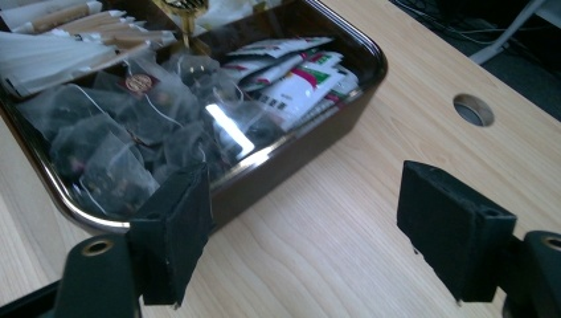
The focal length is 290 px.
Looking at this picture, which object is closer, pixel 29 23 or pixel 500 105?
pixel 29 23

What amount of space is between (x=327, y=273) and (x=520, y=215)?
0.639 feet

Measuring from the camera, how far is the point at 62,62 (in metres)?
0.191

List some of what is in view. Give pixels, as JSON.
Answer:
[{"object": "clear tea bags", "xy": [125, 137]}]

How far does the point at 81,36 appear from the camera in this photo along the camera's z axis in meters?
0.206

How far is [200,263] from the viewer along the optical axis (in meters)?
0.191

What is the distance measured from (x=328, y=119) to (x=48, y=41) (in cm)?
20.2

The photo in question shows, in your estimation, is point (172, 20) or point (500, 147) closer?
point (172, 20)

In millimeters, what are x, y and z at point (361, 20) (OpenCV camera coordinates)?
(109, -184, 382)

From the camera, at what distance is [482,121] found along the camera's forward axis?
1.061 feet

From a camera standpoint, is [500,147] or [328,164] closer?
[328,164]

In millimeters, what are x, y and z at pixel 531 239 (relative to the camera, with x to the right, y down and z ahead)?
(54, 17, 62)

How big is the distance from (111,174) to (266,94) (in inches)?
4.93

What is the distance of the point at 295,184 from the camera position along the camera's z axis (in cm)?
23.4

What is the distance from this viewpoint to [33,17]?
0.226 metres

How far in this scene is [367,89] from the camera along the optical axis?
218 mm

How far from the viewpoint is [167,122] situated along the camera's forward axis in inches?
6.95

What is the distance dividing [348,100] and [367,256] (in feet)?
0.380
